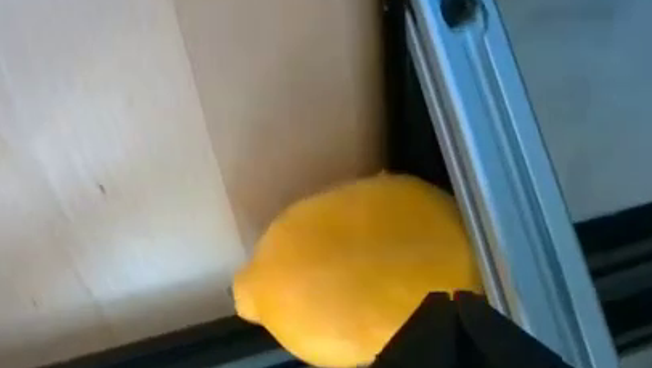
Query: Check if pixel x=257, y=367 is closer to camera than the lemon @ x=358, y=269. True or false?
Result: False
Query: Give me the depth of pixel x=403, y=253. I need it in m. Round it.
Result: 0.13 metres
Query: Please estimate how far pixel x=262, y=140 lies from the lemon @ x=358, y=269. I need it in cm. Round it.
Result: 5 centimetres
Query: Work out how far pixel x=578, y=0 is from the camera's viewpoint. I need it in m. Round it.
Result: 0.15 metres
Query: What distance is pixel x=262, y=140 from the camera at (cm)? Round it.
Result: 16 centimetres
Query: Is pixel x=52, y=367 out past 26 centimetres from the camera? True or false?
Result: False
